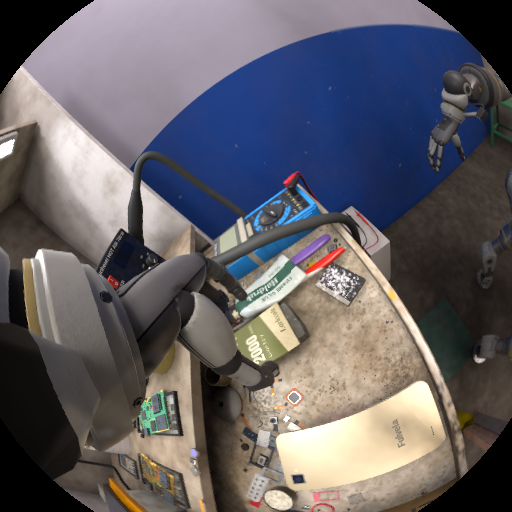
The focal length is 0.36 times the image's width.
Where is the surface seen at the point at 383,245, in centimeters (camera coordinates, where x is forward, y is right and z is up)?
(50.8, 42.8, 3.5)

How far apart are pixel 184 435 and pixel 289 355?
137 millimetres

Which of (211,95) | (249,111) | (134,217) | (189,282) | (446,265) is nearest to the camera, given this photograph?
(189,282)

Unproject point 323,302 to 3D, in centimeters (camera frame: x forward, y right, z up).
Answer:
(18.4, 7.3, -5.0)

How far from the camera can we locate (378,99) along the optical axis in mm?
379

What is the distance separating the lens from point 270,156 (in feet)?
1.675

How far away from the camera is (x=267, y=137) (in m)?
0.468

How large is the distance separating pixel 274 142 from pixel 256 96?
15.7 centimetres

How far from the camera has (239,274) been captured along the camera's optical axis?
27.8cm

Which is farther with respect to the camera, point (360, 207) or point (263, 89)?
point (360, 207)

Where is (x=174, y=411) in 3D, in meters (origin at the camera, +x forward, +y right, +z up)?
(0.119, -0.079, -0.151)

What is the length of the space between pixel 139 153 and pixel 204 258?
1.751 ft

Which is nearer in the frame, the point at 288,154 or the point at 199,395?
the point at 199,395

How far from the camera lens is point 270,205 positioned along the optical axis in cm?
27.7

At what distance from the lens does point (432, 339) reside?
421 mm

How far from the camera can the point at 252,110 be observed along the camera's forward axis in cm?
40.4

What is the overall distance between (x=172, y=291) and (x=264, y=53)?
2.029ft

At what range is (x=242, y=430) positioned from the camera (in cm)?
14.0

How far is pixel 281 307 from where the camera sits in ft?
0.635

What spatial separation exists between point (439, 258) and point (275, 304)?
0.912m

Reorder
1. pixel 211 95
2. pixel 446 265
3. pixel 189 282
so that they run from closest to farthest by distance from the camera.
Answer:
pixel 189 282 → pixel 211 95 → pixel 446 265

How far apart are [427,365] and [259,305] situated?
0.189 metres
